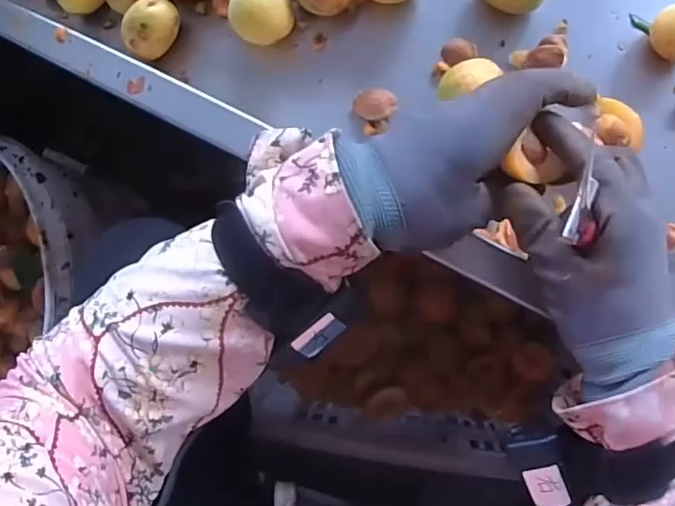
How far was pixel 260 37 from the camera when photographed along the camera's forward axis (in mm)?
387

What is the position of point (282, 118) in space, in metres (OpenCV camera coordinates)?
(-0.046, -0.106, 0.451)

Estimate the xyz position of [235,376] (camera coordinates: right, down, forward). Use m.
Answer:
(-0.056, 0.065, 0.303)

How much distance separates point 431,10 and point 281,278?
27.2 cm

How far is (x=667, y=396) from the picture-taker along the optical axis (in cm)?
23.5

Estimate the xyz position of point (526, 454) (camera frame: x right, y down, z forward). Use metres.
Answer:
(0.099, 0.109, 0.286)

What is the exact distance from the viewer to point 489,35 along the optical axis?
0.398 meters

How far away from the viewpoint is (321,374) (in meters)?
0.618

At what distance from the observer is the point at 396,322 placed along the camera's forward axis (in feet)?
2.039

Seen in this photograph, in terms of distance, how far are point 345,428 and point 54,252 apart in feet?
1.104

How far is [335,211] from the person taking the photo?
0.263 metres

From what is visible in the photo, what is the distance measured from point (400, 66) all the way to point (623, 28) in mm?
177

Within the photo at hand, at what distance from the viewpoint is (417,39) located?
0.434 metres

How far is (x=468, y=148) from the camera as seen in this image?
25.9 centimetres

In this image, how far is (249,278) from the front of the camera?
282 mm
